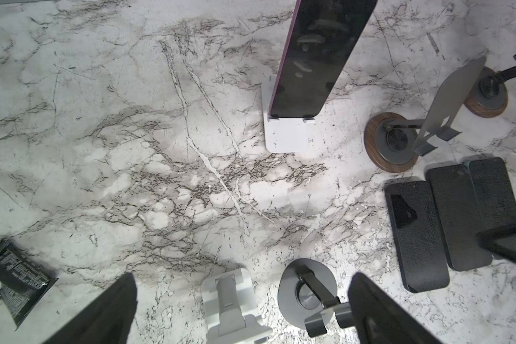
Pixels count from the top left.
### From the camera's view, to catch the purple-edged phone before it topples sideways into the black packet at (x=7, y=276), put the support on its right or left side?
left

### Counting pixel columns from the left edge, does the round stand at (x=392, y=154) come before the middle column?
no

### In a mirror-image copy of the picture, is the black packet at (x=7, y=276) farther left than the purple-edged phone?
no

